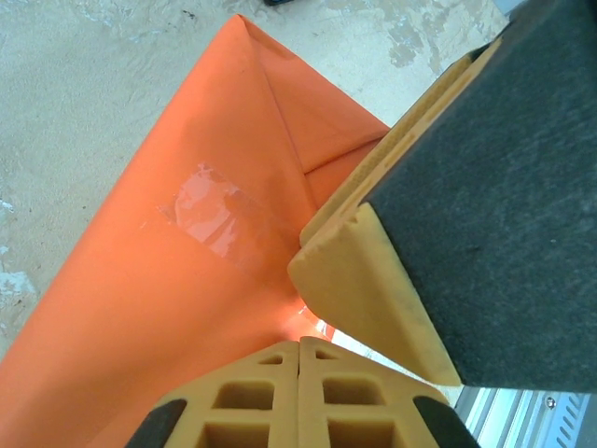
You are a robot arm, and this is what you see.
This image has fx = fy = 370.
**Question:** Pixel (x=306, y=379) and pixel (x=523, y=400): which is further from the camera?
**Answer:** pixel (x=523, y=400)

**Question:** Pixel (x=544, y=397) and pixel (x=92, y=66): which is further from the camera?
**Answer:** pixel (x=544, y=397)

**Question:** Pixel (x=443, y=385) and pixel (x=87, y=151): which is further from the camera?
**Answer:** pixel (x=87, y=151)

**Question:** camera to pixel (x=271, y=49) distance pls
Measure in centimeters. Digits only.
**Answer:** 10.7

